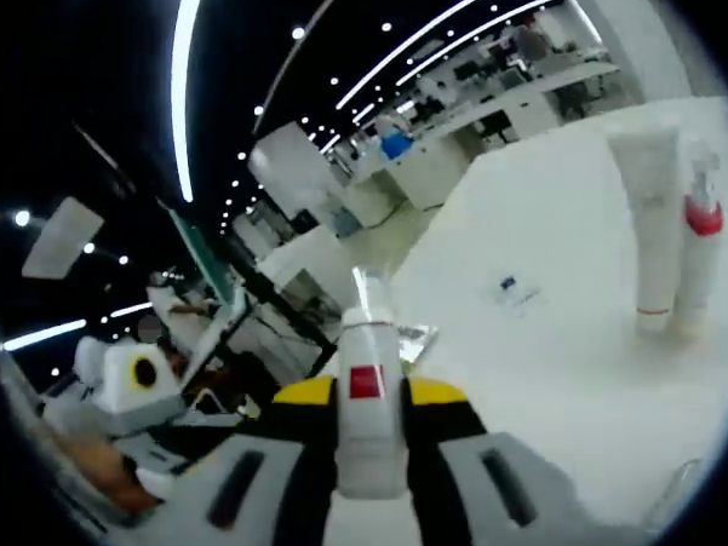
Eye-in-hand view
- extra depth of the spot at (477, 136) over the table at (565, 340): 2.34 m
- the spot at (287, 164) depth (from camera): 4.14 m
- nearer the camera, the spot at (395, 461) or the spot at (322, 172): the spot at (395, 461)
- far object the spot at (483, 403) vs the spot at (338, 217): the spot at (338, 217)
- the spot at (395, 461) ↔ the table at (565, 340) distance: 0.23 m
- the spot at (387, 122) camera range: 4.16 m
